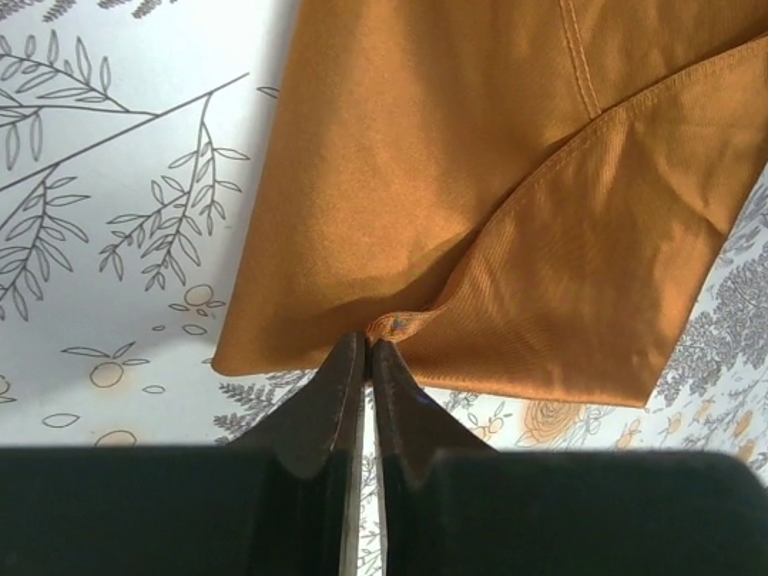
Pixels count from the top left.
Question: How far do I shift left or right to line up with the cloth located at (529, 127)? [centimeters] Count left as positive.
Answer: -5.5

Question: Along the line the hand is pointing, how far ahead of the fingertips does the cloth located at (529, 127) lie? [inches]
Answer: 3.3

